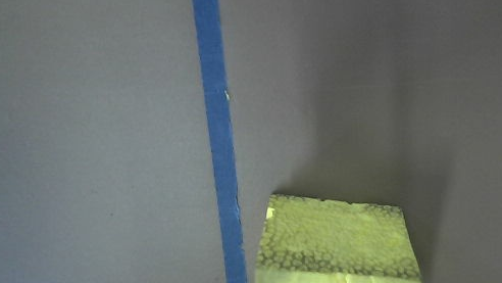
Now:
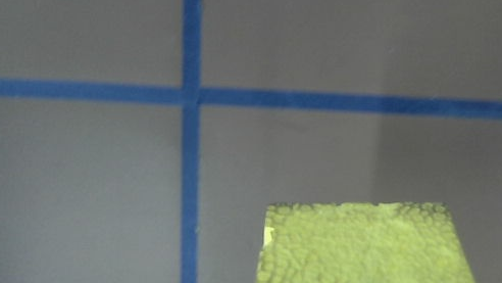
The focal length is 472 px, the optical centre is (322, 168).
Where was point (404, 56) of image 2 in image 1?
out of view
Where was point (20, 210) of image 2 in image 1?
out of view
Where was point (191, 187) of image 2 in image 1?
[216, 33]
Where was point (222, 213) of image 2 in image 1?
[265, 68]
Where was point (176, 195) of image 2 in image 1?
[196, 47]
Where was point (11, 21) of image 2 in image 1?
out of view
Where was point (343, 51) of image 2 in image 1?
out of view
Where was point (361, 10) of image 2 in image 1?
out of view
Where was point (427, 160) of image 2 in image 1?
out of view
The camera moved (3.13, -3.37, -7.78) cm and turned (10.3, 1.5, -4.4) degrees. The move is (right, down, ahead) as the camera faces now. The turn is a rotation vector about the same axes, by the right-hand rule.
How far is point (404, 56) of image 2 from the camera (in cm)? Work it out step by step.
Match in image 1: out of view, so can't triangulate
Estimated depth: about 25.5 cm
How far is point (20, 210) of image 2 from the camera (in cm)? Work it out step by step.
Match in image 1: out of view, so can't triangulate
Estimated depth: about 27.5 cm
